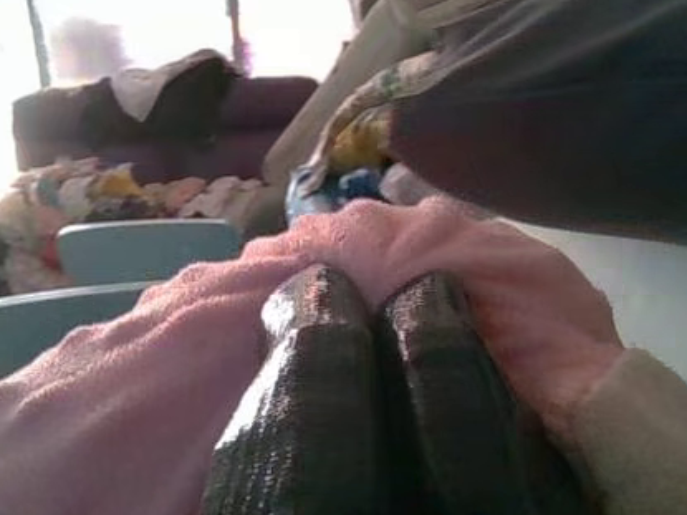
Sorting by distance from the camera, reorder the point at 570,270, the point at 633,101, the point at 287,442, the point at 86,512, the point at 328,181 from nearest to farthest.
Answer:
1. the point at 287,442
2. the point at 86,512
3. the point at 570,270
4. the point at 633,101
5. the point at 328,181

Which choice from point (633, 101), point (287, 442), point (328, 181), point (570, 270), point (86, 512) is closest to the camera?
point (287, 442)

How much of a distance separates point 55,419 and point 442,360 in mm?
61

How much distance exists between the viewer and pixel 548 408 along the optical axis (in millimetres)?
78

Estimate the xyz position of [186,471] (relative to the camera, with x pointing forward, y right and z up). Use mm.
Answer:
(89, -21, -29)

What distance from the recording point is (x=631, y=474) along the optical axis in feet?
0.23

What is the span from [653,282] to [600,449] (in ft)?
1.22

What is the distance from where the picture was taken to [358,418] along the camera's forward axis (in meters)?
0.06

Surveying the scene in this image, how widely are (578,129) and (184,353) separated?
0.24m

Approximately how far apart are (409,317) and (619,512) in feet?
0.10

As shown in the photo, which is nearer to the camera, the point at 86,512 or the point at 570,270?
the point at 86,512

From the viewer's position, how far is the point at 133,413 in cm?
9.5

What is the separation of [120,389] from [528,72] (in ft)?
0.81

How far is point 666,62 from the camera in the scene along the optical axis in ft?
0.92

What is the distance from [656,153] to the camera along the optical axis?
11.58 inches

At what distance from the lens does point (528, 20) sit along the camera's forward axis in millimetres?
309

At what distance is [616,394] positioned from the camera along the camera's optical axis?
76 millimetres

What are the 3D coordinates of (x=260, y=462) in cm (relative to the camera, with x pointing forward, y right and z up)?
(6.0, -0.7, -1.8)

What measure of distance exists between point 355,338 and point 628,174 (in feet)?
0.87

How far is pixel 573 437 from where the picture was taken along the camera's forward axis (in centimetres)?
7.3

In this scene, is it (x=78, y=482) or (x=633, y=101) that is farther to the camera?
(x=633, y=101)

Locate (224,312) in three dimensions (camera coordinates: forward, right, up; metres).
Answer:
(0.109, -0.019, -0.009)

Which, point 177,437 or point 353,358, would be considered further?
point 177,437
